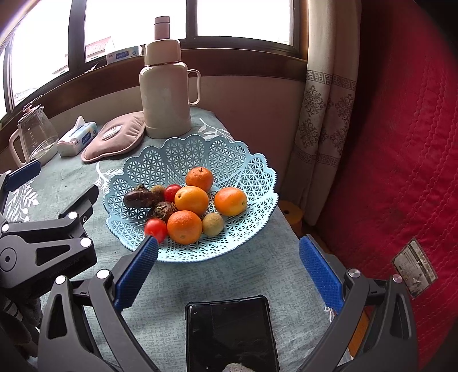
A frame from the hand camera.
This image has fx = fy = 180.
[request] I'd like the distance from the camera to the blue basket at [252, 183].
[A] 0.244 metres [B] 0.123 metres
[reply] A
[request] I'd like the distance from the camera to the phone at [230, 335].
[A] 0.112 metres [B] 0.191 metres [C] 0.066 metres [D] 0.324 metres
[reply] A
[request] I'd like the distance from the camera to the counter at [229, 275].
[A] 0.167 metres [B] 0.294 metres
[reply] A
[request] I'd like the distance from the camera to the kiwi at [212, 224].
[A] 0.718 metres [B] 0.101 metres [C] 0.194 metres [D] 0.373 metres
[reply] C
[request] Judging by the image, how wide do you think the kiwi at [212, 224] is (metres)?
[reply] 0.024 metres
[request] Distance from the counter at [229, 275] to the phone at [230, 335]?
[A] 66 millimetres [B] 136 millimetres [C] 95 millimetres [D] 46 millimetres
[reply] A
